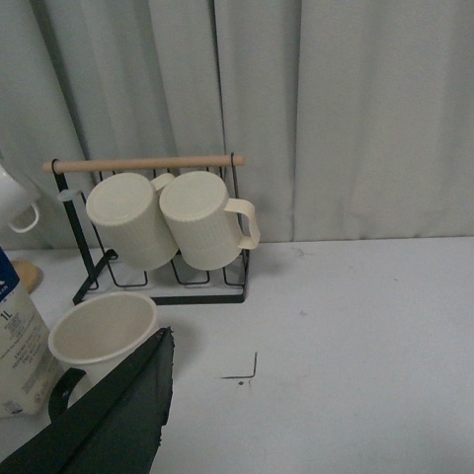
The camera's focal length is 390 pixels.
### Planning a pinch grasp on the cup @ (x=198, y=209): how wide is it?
Approximately 8.9 cm.

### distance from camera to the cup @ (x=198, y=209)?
The cup @ (x=198, y=209) sits about 42.3 cm away.

